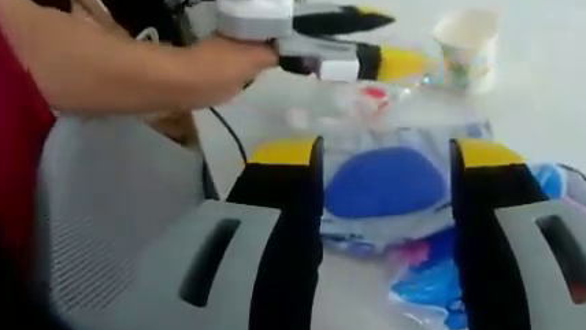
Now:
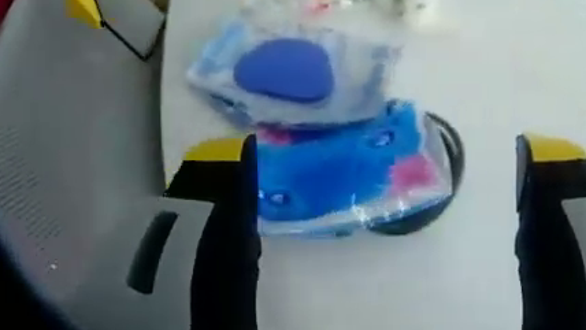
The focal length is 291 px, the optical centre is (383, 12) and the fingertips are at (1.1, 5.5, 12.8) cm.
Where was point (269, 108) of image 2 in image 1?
[384, 229]
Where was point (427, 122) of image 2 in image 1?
[569, 177]
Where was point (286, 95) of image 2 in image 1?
[400, 210]
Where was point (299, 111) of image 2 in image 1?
[419, 220]
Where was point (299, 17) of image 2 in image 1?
[363, 124]
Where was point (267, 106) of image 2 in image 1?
[381, 227]
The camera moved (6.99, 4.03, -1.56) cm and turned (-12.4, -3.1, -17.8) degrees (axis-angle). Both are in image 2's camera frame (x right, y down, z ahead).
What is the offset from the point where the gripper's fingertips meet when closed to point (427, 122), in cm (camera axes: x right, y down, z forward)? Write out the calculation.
In image 1: (569, 177)
Lens distortion: too large to triangulate
Depth ≈ 18.1 cm
Right of the camera ≈ 2.9 cm
Down from the camera ≈ 7.3 cm
Offset = (right, down, depth) - fingertips = (2.9, 7.3, 18.1) - (1.1, 5.5, 12.8) = (1.8, 1.8, 5.3) cm
Would the fingertips close on that exact spot? no
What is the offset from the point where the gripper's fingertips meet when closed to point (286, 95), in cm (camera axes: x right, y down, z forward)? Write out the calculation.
In image 1: (400, 210)
Lens distortion: large, but it has little effect on this depth
With the camera's turn undone = (400, 210) rotated by (12.4, 3.1, 17.8) degrees = (367, 128)
Disparity in x = 367 - 286 = 81 px
Pixels from centre = 367 - 383 = -16 px
Depth = (focal length * move right - pixels from centre * move ahead) / disparity = (291 * 6.99 - (-16) * (-1.56)) / 81 = (2034.09 - 24.96) / 81 = 2009.13 / 81 = 24.8 cm
Right of the camera ≈ -8.8 cm
Down from the camera ≈ 7.6 cm
Offset = (right, down, depth) - fingertips = (-8.8, 7.6, 24.8) - (1.1, 5.5, 12.8) = (-9.9, 2.1, 12.0) cm
Would the fingertips close on that exact spot? no
